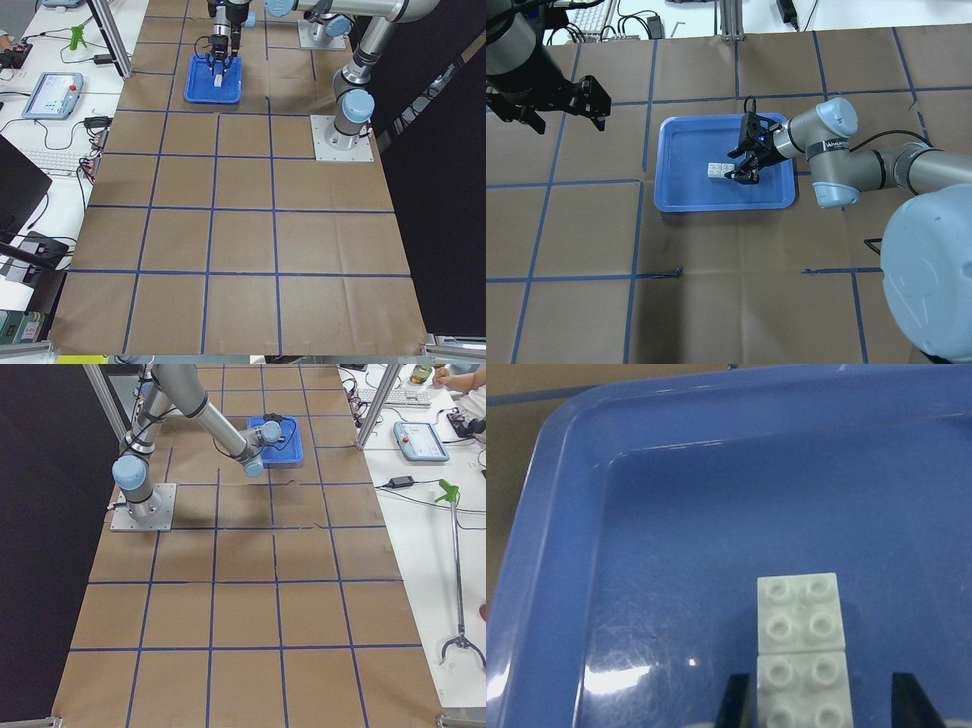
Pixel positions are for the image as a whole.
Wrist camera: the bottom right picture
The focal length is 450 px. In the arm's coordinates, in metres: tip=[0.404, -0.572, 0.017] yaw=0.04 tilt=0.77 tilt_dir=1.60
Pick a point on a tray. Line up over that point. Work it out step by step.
Tray: pixel (672, 549)
Spot straight below the gripper: (821, 698)
Offset right in the picture ≈ -0.067 m
Offset up in the picture ≈ 0.077 m
Picture right, in the arm's axes = (cos(yaw), sin(yaw)) = (cos(0.04), sin(0.04)) = (0.999, 0.040)
Picture up, in the arm's axes = (-sin(yaw), cos(yaw)) = (-0.040, 0.999)
Move = offset right × picture right + offset up × picture up = -0.067 × (0.999, 0.040) + 0.077 × (-0.040, 0.999) = (-0.070, 0.074) m
New position = tip + move = (0.404, -0.572) + (-0.070, 0.074) = (0.334, -0.498) m
Length of the move = √((-0.070)² + 0.074²) = 0.102 m
Lined up before moving (within 0.02 m)? 0.102 ≥ 0.02, so no
